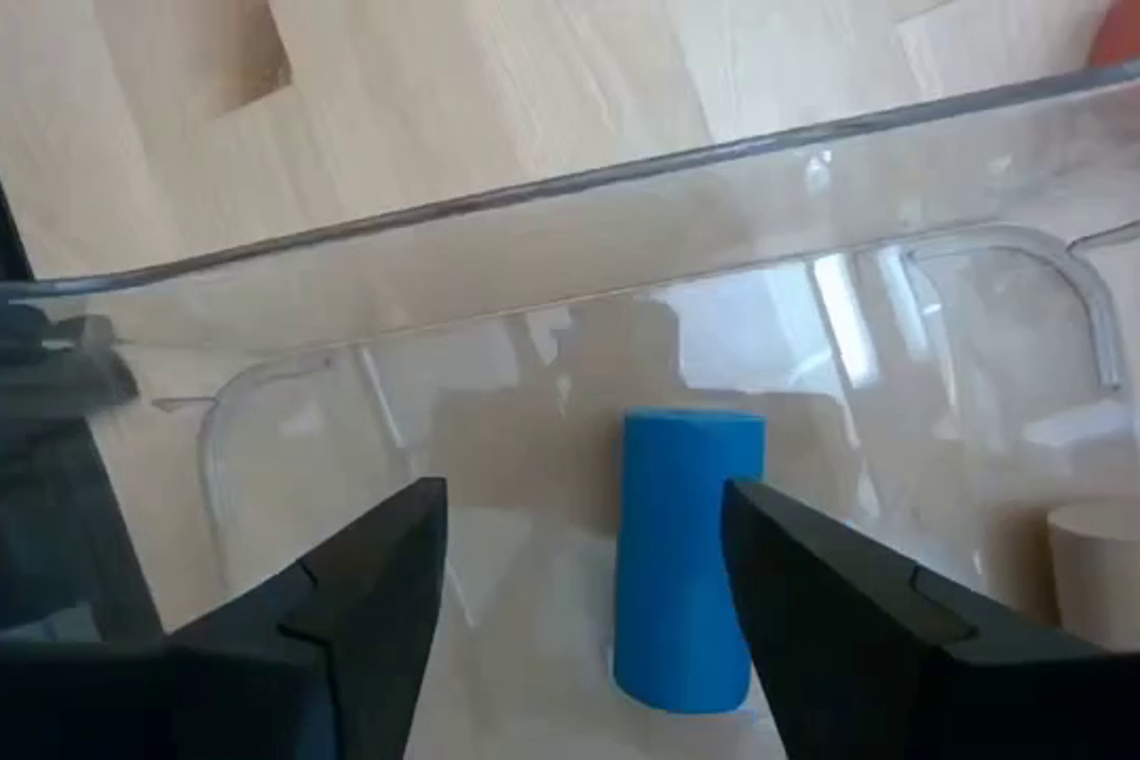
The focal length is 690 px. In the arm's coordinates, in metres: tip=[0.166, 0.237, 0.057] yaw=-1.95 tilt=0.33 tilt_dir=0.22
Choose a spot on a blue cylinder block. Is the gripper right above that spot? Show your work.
Blue cylinder block: pixel (689, 554)
Going straight down, the gripper lands at: (613, 435)
Gap right in the picture ≈ 0.018 m
Gap up in the picture ≈ -0.020 m
Picture right, in the arm's axes = (cos(yaw), sin(yaw)) = (cos(-1.95), sin(-1.95)) = (-0.370, -0.929)
Picture up, in the arm's axes = (-sin(yaw), cos(yaw)) = (0.929, -0.370)
Move = gap right · picture right + gap up · picture up = 0.018 · (-0.370, -0.929) + (-0.020) · (0.929, -0.370) = (-0.025, -0.009) m
Goal = tip + move = (0.166, 0.237) + (-0.025, -0.009) = (0.141, 0.228) m
Distance to move = √((-0.025)² + (-0.009)²) = 0.027 m
Lined up (within 0.02 m)? 0.027 ≥ 0.02, so no
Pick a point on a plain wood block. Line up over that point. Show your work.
Plain wood block: pixel (1117, 571)
Going straight down, the gripper lands at: (613, 435)
Gap right in the picture ≈ 0.103 m
Gap up in the picture ≈ -0.021 m
Picture right, in the arm's axes = (cos(yaw), sin(yaw)) = (cos(-1.95), sin(-1.95)) = (-0.370, -0.929)
Picture up, in the arm's axes = (-sin(yaw), cos(yaw)) = (0.929, -0.370)
Move = gap right · picture right + gap up · picture up = 0.103 · (-0.370, -0.929) + (-0.021) · (0.929, -0.370) = (-0.058, -0.088) m
Goal = tip + move = (0.166, 0.237) + (-0.058, -0.088) = (0.108, 0.149) m
Distance to move = √((-0.058)² + (-0.088)²) = 0.105 m
Lined up to begin with (within 0.02 m)? 0.105 ≥ 0.02, so no
